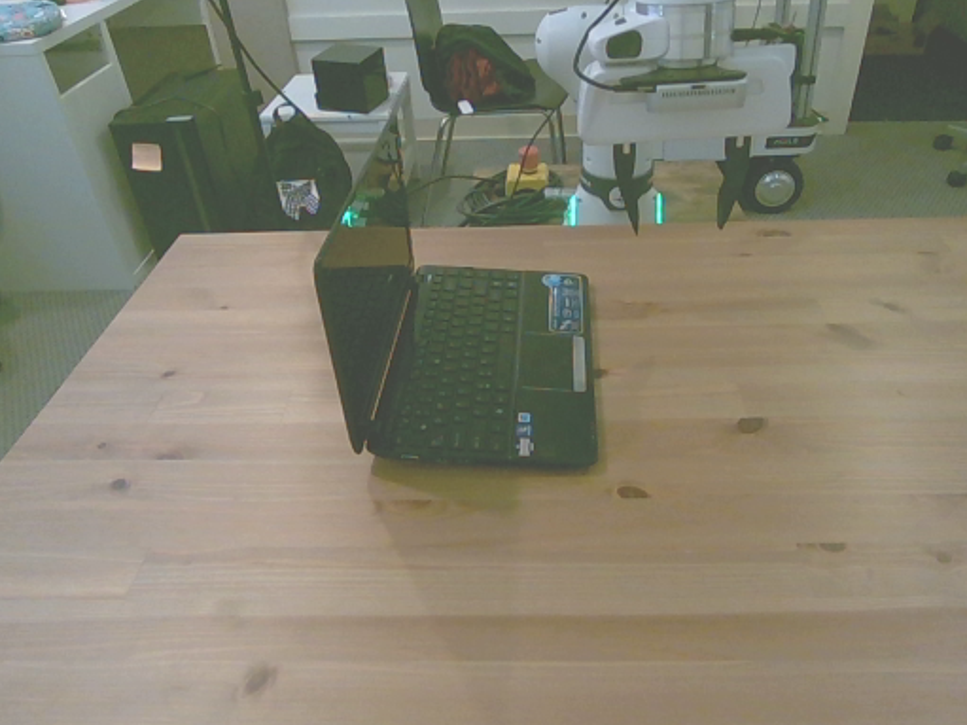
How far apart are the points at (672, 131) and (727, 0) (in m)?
0.123
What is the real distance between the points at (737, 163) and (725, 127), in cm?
4.2
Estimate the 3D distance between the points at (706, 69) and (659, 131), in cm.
7.0
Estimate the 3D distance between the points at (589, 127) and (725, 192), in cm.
15.4
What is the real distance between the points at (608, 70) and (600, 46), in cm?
2.4
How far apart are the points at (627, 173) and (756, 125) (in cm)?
12.7
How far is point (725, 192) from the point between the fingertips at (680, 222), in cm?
5.5
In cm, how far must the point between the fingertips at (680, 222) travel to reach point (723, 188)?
5.6
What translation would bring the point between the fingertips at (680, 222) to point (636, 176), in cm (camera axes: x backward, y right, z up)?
3.2, -5.0, 4.2
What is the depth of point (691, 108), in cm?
69.3
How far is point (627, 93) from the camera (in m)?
0.691
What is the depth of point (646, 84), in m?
0.686
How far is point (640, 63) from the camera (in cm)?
66.7
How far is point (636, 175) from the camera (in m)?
0.730
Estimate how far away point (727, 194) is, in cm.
73.7
